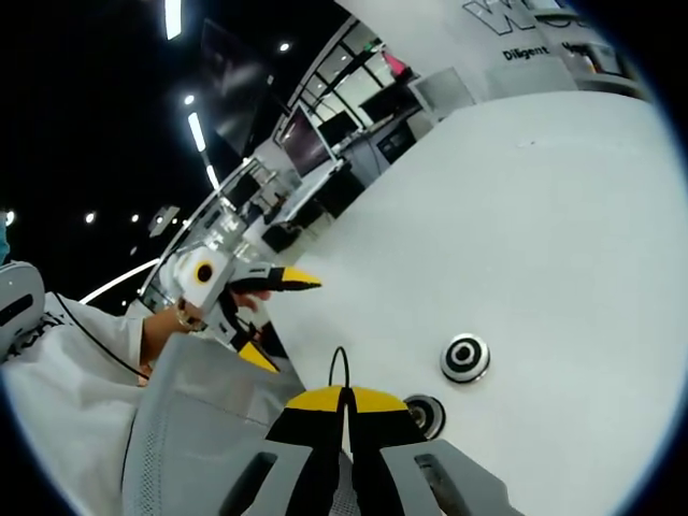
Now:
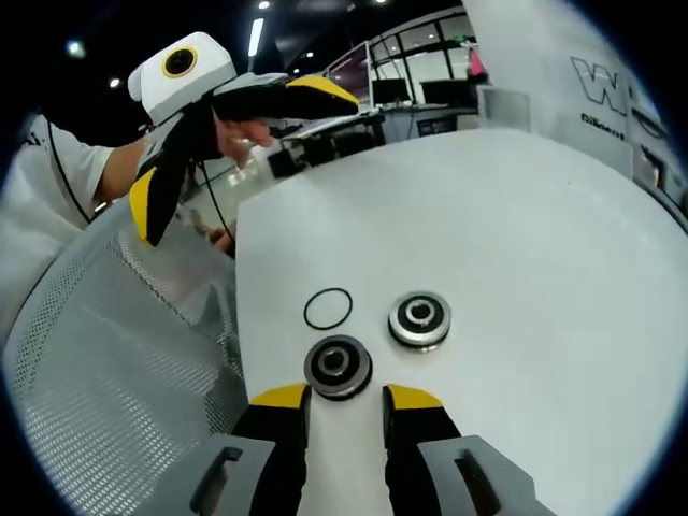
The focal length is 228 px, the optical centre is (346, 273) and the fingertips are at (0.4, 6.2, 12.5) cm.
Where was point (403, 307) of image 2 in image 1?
[449, 356]
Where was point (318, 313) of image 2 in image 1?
[382, 382]
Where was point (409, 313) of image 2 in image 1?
[454, 358]
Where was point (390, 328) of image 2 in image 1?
[445, 374]
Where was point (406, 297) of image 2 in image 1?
[448, 346]
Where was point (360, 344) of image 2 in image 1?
[427, 396]
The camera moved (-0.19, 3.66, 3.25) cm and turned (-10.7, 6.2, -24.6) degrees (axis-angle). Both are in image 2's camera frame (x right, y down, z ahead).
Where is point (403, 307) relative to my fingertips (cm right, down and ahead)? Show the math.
Same point in image 1: (449, 356)
Lens distortion: too large to triangulate
Depth by eye: about 15.1 cm
Right of the camera = (x - centre x) * depth / focal length = (403 - 346) * 15.1 / 228 = 3.8 cm
Down from the camera = (y - centre y) * depth / focal length = (307 - 273) * 15.1 / 228 = 2.3 cm
Offset = (right, down, depth) - fingertips = (3.8, 2.3, 15.1) - (0.4, 6.2, 12.5) = (3.4, -3.9, 2.6) cm
If I closed now, would that point be between the fingertips? no
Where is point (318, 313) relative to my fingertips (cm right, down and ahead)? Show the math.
Same point in image 1: (382, 382)
Lens distortion: too large to triangulate
Depth by eye: about 19.0 cm
Right of the camera = (x - centre x) * depth / focal length = (318 - 346) * 19.0 / 228 = -2.3 cm
Down from the camera = (y - centre y) * depth / focal length = (313 - 273) * 19.0 / 228 = 3.3 cm
Offset = (right, down, depth) - fingertips = (-2.3, 3.3, 19.0) - (0.4, 6.2, 12.5) = (-2.7, -2.9, 6.5) cm
If I closed now, would that point be between the fingertips? no
